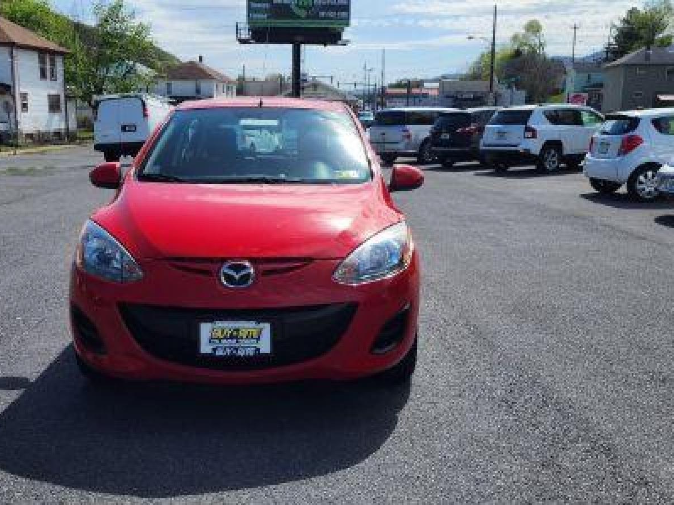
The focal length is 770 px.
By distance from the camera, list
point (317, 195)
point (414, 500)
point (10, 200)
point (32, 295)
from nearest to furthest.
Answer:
1. point (414, 500)
2. point (317, 195)
3. point (32, 295)
4. point (10, 200)

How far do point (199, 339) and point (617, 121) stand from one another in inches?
476

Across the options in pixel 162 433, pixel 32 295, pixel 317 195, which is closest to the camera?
pixel 162 433

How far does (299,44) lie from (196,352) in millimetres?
55041

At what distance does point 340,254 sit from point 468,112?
21088 mm

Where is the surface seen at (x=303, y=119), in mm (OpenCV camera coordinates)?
(-222, -874, 5085)

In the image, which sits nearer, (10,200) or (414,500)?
(414,500)

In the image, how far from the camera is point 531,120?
64.6ft

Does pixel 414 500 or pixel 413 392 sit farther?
pixel 413 392

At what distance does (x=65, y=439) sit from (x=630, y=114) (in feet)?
40.6

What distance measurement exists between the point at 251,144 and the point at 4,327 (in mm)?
2166

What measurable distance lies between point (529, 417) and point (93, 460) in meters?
2.07

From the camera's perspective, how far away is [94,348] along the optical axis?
3635 mm

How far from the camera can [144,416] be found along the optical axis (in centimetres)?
377

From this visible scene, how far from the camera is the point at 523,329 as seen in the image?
546 centimetres

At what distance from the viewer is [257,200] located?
4.05 m

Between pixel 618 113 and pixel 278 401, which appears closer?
pixel 278 401

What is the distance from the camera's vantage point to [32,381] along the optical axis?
13.8ft

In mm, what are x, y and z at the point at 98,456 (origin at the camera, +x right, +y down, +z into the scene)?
(-1035, 887, 3324)

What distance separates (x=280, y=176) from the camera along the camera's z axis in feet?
14.9

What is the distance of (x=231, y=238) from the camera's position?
141 inches

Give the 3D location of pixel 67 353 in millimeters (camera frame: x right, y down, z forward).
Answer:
(-1662, 623, 4714)

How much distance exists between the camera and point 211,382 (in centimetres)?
354
